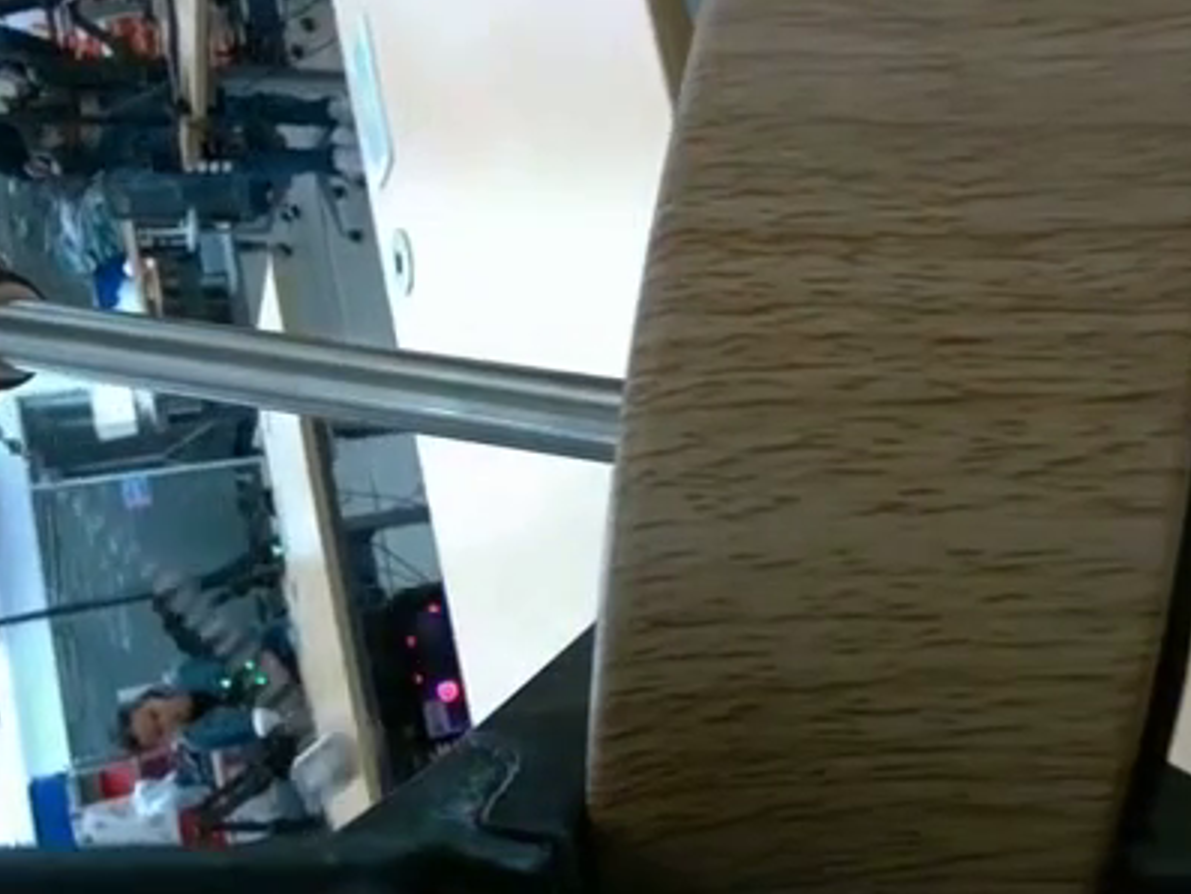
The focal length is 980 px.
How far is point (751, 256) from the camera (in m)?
0.064
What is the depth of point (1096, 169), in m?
0.062
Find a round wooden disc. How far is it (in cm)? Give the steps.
Location: (916, 376)
Edge pixels: (625, 436), (1182, 495)
Apparent span = √((1182 - 625)² + (495 - 436)²) = 560 px
Actual span ≈ 3.5 cm
Depth = focal length · actual span / apparent span = 980 · 3.5 / 560 = 6.1 cm
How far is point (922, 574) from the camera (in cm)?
6.1
